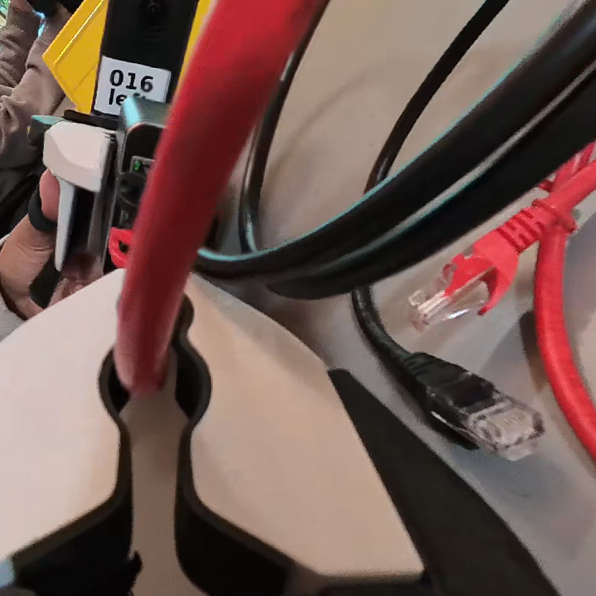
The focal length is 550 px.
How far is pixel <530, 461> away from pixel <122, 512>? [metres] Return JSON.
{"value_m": 0.10}
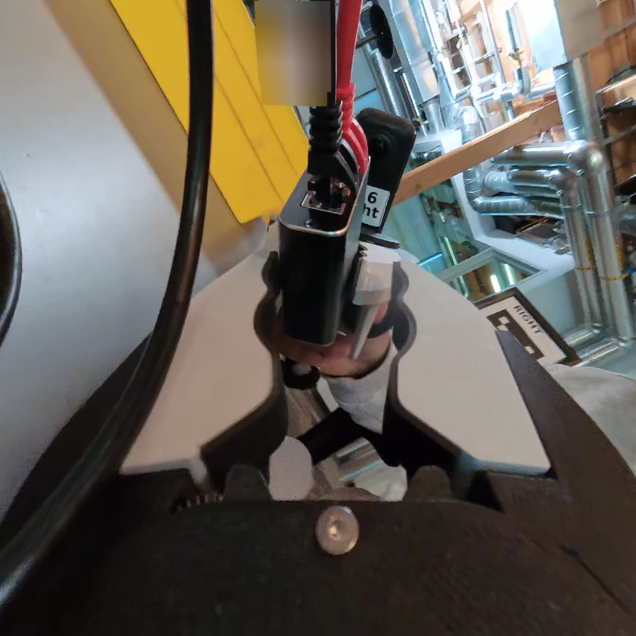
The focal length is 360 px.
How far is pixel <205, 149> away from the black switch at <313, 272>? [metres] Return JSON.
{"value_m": 0.05}
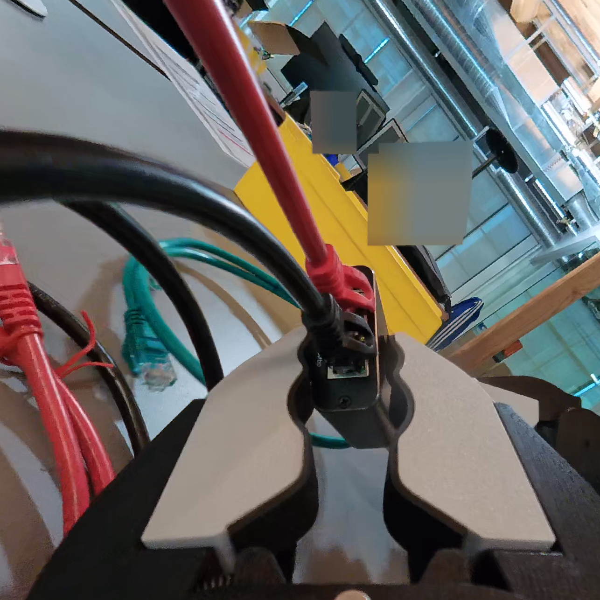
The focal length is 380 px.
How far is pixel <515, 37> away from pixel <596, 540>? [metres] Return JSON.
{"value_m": 5.52}
